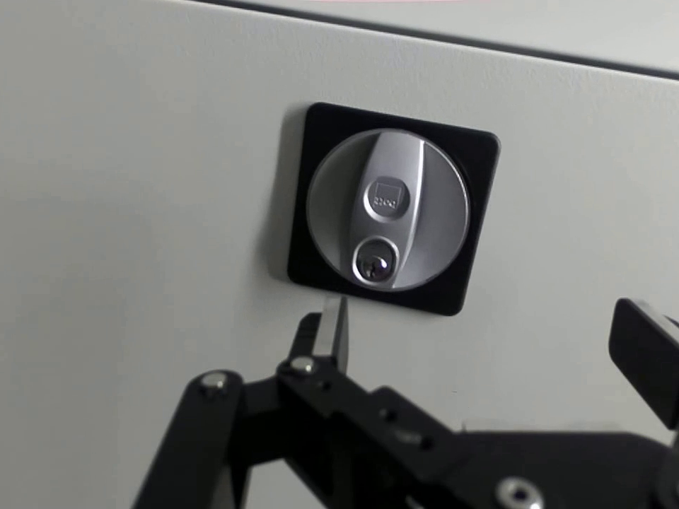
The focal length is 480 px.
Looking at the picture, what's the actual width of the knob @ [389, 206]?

around 7.9 centimetres

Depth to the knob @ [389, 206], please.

around 22.6 centimetres

